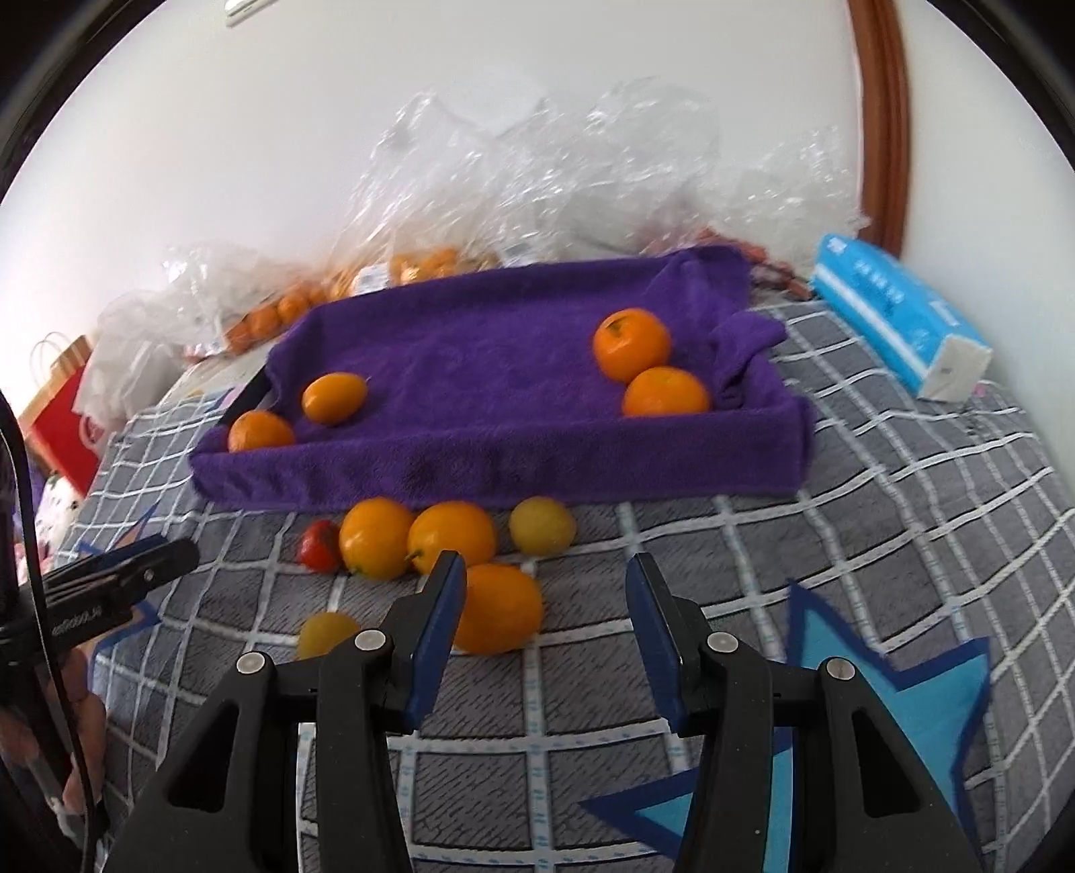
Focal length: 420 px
If you traced a finger across the picture starting from its left side, would it hit the small red tomato at (319, 544) after the yellow fruit at (541, 524)?
Answer: no
After a horizontal flip of the picture, which one should I tell a viewer is the leftmost, the small red tomato at (319, 544) or the yellow fruit at (541, 524)?
Answer: the yellow fruit
